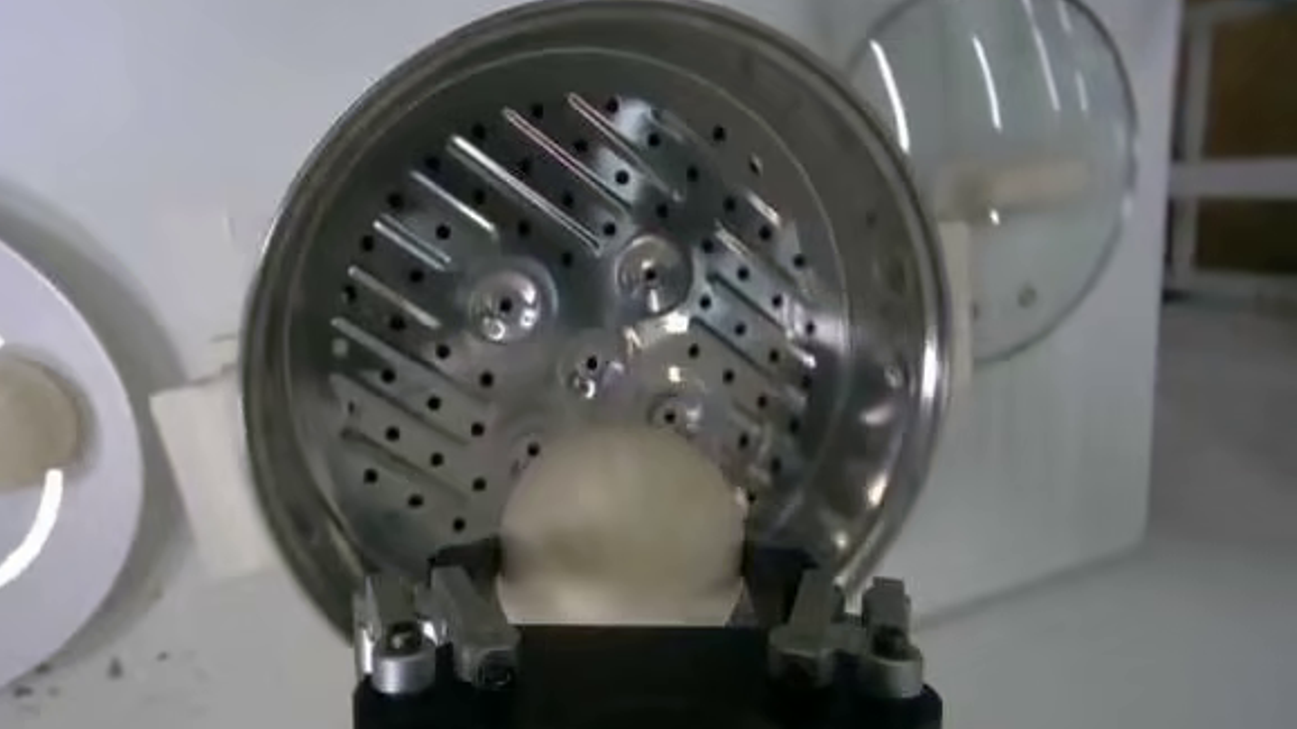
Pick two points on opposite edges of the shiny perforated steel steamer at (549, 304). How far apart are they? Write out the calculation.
Real span ~ 28.1 cm
Edge pixels: (244, 336), (939, 264)
Apparent span = sqrt((939 - 244)**2 + (336 - 264)**2) = 699 px
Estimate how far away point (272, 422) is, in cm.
28.5
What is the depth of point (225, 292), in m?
0.45
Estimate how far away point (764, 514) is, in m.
0.40
